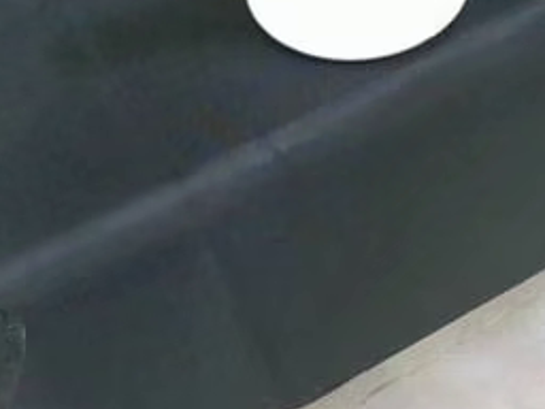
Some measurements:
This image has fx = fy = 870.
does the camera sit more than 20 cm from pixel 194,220 yes
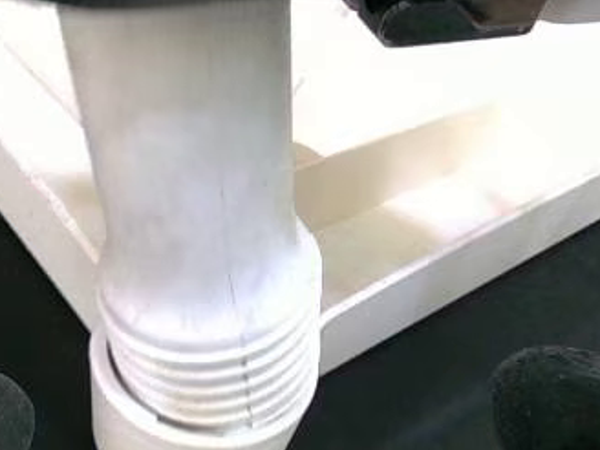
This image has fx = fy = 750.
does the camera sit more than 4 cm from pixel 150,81 yes
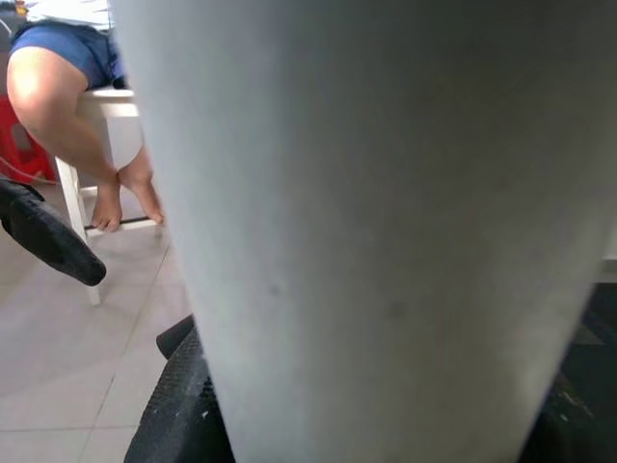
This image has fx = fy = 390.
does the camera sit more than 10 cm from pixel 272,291 no
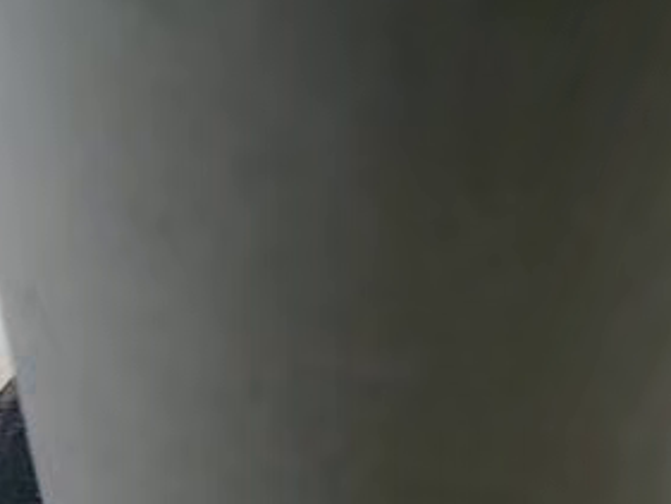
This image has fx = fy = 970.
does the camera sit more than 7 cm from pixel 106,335 no
